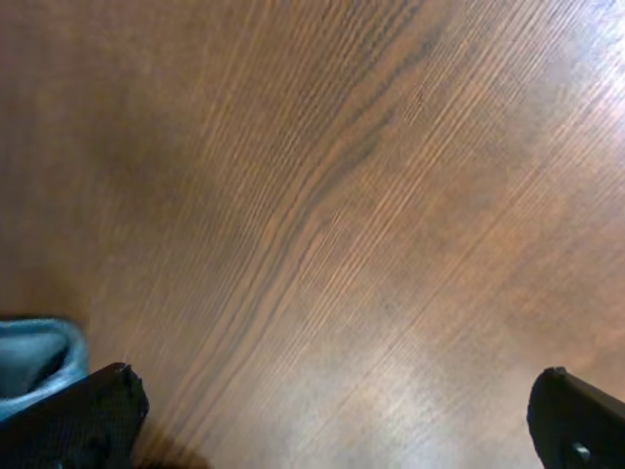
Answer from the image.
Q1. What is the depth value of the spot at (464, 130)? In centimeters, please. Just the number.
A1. 18.6

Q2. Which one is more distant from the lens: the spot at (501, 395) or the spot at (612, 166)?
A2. spot at (501, 395)

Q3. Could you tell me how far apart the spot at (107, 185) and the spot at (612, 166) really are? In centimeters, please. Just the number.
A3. 24.3

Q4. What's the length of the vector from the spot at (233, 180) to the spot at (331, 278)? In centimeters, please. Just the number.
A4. 7.4

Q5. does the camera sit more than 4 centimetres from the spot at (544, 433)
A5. Yes.

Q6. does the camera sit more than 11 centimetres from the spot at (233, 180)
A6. Yes.

